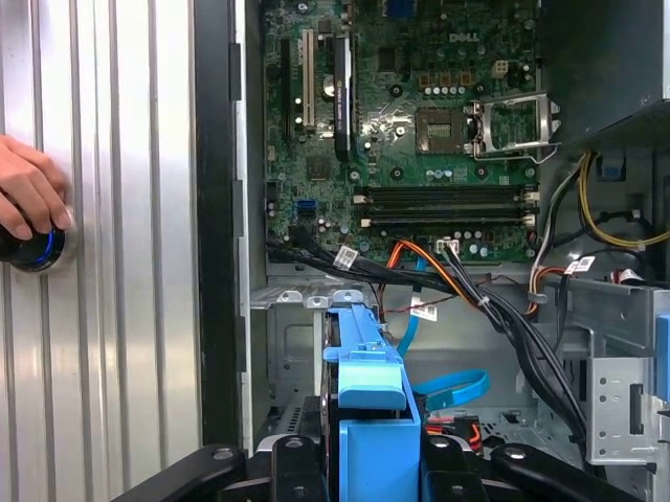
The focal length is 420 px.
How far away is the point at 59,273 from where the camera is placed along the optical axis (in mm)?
415

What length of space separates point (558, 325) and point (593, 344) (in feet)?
0.085

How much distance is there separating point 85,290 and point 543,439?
0.450m

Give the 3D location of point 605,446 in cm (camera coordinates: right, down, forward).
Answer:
(15.3, 10.6, 23.0)

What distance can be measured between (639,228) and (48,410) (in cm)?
59.8

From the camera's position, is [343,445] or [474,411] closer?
[343,445]

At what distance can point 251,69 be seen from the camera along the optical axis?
341 millimetres

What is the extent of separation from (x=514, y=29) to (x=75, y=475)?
603mm

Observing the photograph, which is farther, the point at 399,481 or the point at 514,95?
the point at 514,95

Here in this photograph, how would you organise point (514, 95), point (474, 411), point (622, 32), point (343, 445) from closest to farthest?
point (343, 445) → point (622, 32) → point (514, 95) → point (474, 411)

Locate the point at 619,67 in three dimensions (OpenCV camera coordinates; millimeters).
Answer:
(184, -121, 264)

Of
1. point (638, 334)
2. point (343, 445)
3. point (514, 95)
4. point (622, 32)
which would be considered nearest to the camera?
point (343, 445)

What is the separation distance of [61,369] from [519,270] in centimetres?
46.0

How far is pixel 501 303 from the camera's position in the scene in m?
0.320

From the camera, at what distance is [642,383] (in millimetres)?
228

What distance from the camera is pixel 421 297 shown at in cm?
33.6

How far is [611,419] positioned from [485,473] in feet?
0.558

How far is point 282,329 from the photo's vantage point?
1.312ft

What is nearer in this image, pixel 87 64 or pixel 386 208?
pixel 386 208

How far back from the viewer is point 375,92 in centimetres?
37.6

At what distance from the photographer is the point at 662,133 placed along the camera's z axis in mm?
299

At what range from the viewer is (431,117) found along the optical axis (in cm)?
37.2

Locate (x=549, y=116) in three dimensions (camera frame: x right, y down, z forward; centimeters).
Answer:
(18.0, -11.6, 34.2)
